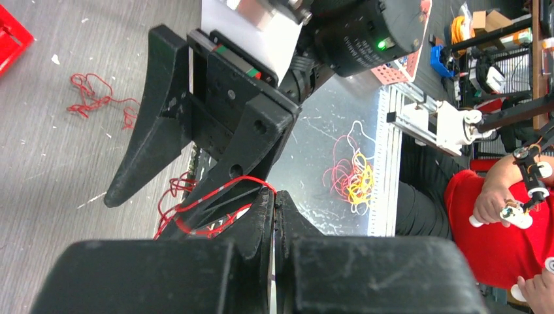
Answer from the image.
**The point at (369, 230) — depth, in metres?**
Its depth is about 0.704 m.

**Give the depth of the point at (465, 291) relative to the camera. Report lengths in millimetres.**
Roughly 31 mm from the viewpoint.

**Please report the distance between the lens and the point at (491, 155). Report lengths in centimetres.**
Its depth is about 300.6 cm.

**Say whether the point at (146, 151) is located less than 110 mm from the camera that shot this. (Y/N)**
N

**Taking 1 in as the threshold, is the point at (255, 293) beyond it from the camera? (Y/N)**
Y

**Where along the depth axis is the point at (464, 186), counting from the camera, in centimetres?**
I'd say 96.3 cm.

